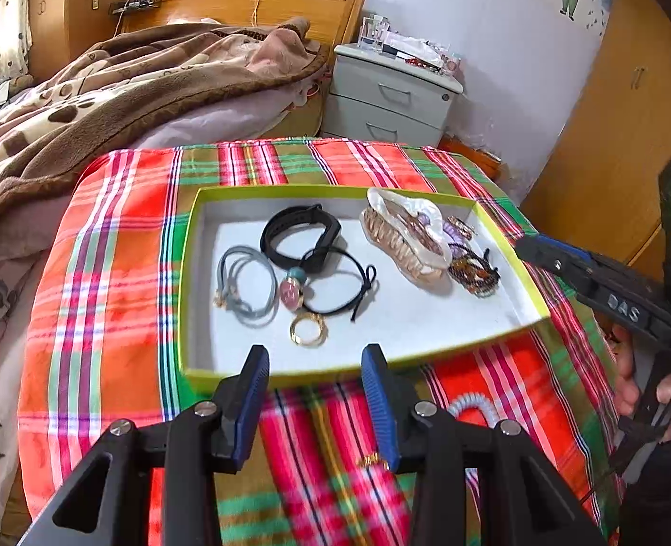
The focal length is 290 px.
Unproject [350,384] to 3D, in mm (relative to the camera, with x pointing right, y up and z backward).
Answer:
(10, -67, -168)

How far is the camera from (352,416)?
0.511 ft

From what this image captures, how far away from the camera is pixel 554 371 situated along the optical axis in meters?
0.209

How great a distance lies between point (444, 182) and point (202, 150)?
30.7cm

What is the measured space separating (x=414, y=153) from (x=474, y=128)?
0.904m

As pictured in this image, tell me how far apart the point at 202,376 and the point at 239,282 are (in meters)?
0.086

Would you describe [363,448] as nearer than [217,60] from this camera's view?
Yes

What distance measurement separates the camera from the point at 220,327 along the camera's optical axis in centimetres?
17.1

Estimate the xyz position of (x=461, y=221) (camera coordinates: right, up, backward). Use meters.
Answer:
(0.133, 0.054, -0.284)

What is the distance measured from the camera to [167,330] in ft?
0.527

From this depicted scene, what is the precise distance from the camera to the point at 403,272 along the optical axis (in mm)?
233

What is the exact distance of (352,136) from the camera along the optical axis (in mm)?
894

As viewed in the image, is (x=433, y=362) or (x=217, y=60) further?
(x=217, y=60)

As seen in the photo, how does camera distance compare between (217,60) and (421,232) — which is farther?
(217,60)

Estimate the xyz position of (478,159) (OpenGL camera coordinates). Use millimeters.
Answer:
(599, 467, -1044)

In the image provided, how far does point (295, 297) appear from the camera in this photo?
181 millimetres

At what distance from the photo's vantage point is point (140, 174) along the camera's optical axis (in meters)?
0.241

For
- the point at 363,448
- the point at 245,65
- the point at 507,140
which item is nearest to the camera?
the point at 363,448

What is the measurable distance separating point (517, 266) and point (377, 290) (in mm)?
147

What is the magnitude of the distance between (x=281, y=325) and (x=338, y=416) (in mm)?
67

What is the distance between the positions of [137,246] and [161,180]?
83 mm

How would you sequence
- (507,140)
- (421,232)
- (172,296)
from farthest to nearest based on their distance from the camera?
(507,140)
(421,232)
(172,296)

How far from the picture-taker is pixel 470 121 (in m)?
1.014
